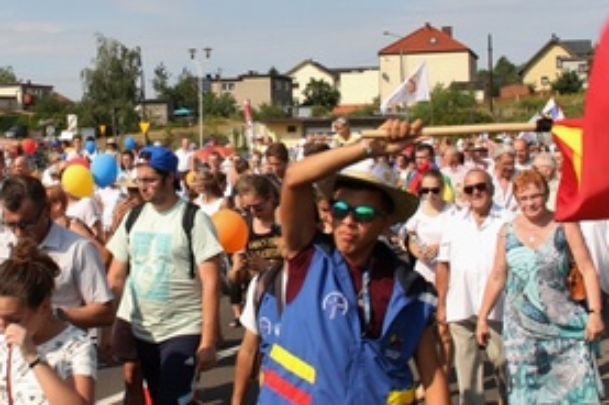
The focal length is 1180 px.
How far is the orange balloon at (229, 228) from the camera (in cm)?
782.0
